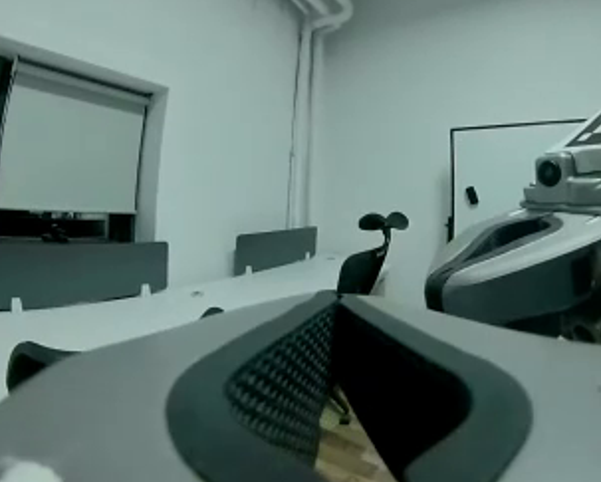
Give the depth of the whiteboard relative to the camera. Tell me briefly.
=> Looks like 5.0 feet.
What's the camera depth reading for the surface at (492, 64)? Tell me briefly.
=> About 5.3 feet from the camera.
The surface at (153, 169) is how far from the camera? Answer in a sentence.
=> The camera is 4.8 feet from the surface at (153, 169).
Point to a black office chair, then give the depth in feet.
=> (365, 262), 5.3 feet
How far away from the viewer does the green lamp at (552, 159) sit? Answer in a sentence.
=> No green lamp in view, so I can't say.
